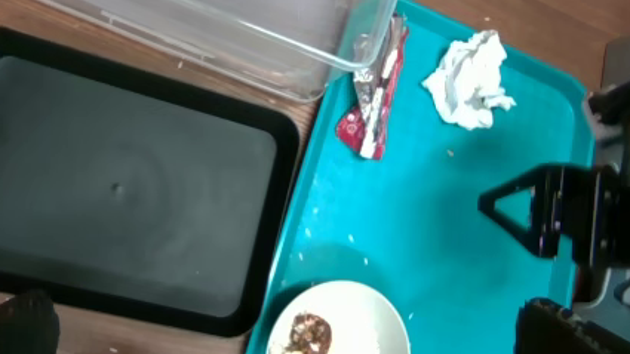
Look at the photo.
(1) Exercise: find the lateral displacement from the fingertips to the small white bowl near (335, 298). Measure in millimeters.
Solution: For the small white bowl: 40 mm to the right.
(2) Would a 300 mm advance of the TCP along its approach vector fall short of the small white bowl?
Solution: No
